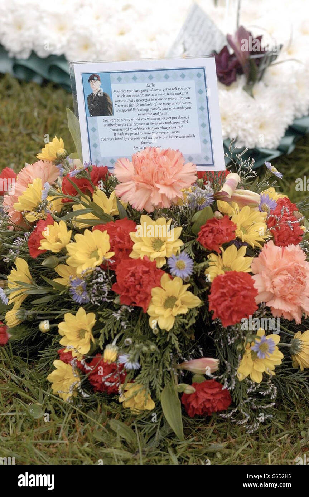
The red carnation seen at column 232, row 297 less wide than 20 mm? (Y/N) N.
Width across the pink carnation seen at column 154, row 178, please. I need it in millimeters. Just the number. 78
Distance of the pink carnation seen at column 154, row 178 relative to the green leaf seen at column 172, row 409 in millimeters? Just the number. 219
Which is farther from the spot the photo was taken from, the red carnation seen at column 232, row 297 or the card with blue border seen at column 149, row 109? card with blue border
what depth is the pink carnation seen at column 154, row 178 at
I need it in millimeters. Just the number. 722
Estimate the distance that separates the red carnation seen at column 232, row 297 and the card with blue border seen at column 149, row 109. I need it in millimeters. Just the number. 236
